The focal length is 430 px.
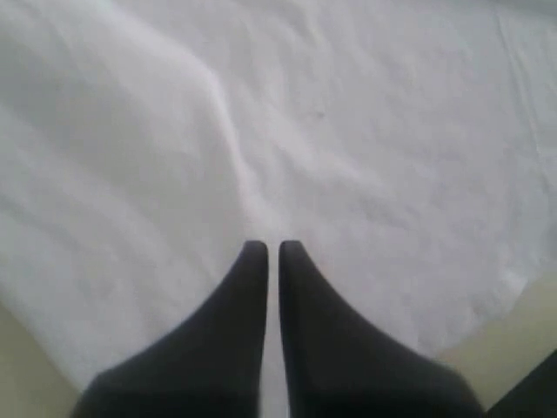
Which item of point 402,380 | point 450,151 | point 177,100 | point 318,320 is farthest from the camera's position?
point 450,151

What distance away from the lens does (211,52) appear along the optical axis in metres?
0.229

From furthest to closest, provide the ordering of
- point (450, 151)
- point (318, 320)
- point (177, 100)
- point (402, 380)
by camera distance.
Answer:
1. point (450, 151)
2. point (177, 100)
3. point (318, 320)
4. point (402, 380)

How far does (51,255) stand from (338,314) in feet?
0.591

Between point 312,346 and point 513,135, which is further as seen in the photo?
point 513,135

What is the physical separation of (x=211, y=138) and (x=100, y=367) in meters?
0.137

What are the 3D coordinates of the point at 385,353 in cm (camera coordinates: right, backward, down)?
(1.8, -7.1, 2.7)

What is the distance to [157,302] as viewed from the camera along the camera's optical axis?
0.781ft

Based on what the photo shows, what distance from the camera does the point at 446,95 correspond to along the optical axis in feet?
0.921

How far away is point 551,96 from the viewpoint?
31.0 cm

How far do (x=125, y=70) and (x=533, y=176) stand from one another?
28.5 cm

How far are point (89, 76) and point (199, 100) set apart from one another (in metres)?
0.054

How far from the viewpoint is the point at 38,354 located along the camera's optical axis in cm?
22.1

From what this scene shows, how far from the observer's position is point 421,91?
0.900 ft

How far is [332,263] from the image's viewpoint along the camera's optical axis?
271 millimetres

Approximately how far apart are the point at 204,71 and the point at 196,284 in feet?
0.386

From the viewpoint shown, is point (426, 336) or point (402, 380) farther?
point (426, 336)

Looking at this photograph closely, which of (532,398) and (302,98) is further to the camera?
(532,398)

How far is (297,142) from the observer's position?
9.89 inches

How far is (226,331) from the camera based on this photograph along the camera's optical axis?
79 mm

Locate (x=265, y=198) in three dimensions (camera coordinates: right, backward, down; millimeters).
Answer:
(-7, -250, 6)

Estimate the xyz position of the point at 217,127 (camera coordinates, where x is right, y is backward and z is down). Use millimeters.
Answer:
(-33, -234, -34)

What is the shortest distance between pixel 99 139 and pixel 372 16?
17.0 centimetres
